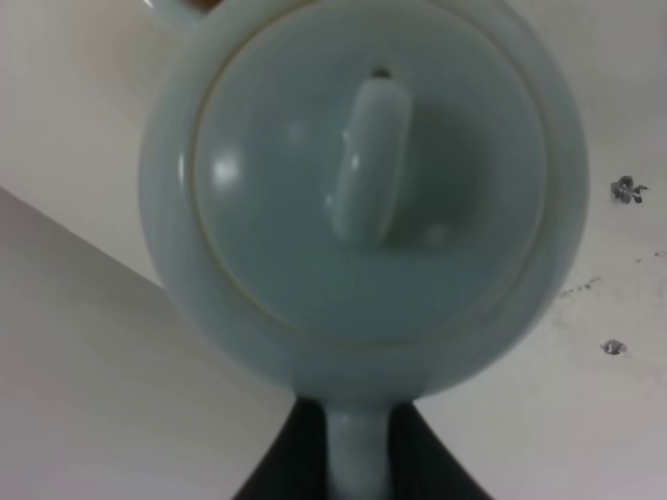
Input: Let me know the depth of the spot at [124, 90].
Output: Estimated at 0.287m.
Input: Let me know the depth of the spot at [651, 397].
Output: Estimated at 0.313m.
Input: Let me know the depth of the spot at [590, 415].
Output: Estimated at 0.345m.
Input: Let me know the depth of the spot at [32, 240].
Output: Estimated at 0.446m.
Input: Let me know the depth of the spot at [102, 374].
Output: Estimated at 0.459m.
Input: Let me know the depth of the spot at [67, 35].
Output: Estimated at 0.272m.
